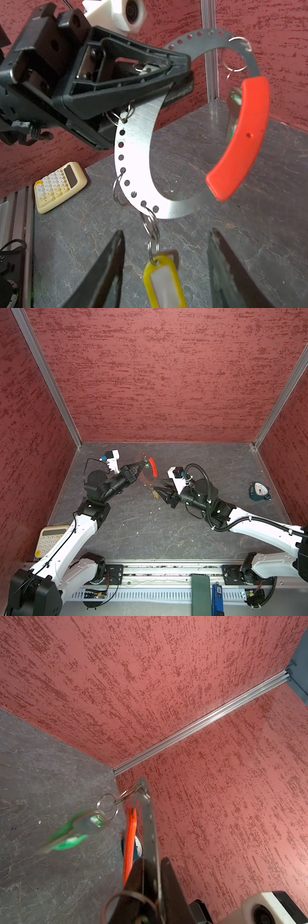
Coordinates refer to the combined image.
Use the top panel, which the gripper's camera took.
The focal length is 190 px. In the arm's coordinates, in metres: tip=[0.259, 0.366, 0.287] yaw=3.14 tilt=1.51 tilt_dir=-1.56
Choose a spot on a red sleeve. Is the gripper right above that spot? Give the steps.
Red sleeve: at (242, 137)
Going straight down, the gripper lands at: (170, 270)
Gap right in the image ≈ 0.053 m
Gap up in the image ≈ 0.037 m
Image right, in the arm's axes = (cos(yaw), sin(yaw)) = (cos(3.14), sin(3.14)) = (-1.000, 0.002)
Image up, in the arm's axes = (-sin(yaw), cos(yaw)) = (-0.002, -1.000)
Move = gap right × image right + gap up × image up = 0.053 × (-1.000, 0.002) + 0.037 × (-0.002, -1.000) = (-0.053, -0.037) m
New position = tip + move = (0.259, 0.366) + (-0.053, -0.037) = (0.206, 0.329) m
Distance to move = √((-0.053)² + (-0.037)²) = 0.065 m
Lined up (within 0.02 m)? 0.065 ≥ 0.02, so no
